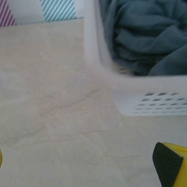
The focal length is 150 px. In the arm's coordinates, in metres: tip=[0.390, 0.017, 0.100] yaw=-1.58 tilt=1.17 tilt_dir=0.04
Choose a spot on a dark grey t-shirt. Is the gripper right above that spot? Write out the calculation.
Dark grey t-shirt: at (147, 35)
Spot straight below the gripper: (86, 182)
Gap right in the image ≈ 0.093 m
Gap up in the image ≈ 0.158 m
Image right, in the arm's axes = (cos(yaw), sin(yaw)) = (cos(-1.58), sin(-1.58)) = (-0.009, -1.000)
Image up, in the arm's axes = (-sin(yaw), cos(yaw)) = (1.000, -0.009)
Move = gap right × image right + gap up × image up = 0.093 × (-0.009, -1.000) + 0.158 × (1.000, -0.009) = (0.157, -0.094) m
Goal = tip + move = (0.390, 0.017) + (0.157, -0.094) = (0.547, -0.077) m
Length of the move = √(0.157² + (-0.094)²) = 0.183 m
Lined up (within 0.02 m)? 0.183 ≥ 0.02, so no
